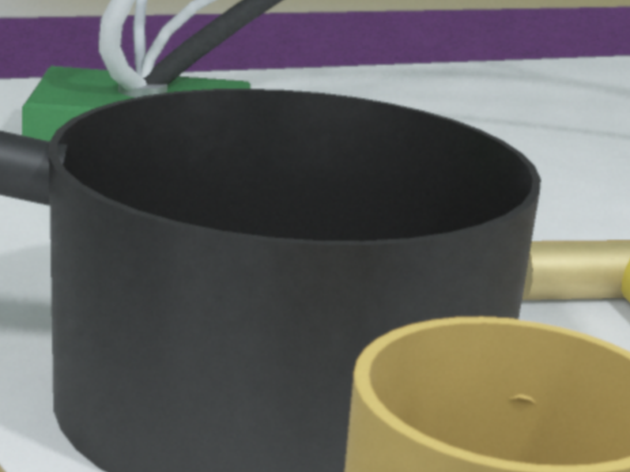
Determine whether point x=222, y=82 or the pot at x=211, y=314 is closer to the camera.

the pot at x=211, y=314

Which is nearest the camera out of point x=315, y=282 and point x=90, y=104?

point x=315, y=282

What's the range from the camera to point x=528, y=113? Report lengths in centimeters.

92.3 centimeters

